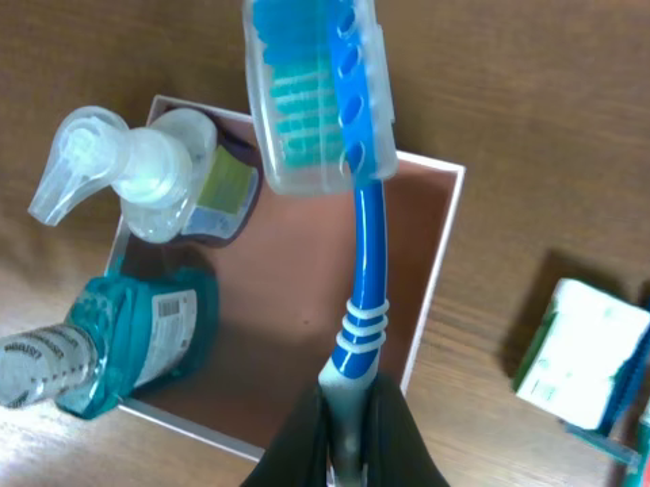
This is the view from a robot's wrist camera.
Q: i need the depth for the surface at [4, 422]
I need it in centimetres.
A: 38.7 centimetres
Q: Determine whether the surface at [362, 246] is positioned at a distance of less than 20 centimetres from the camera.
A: yep
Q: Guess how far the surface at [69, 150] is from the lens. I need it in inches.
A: 7.6 inches
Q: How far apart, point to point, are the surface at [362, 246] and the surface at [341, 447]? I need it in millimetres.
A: 39 millimetres
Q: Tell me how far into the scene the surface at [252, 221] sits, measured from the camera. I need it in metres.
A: 0.356 metres
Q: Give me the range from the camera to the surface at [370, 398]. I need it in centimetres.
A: 8.3 centimetres
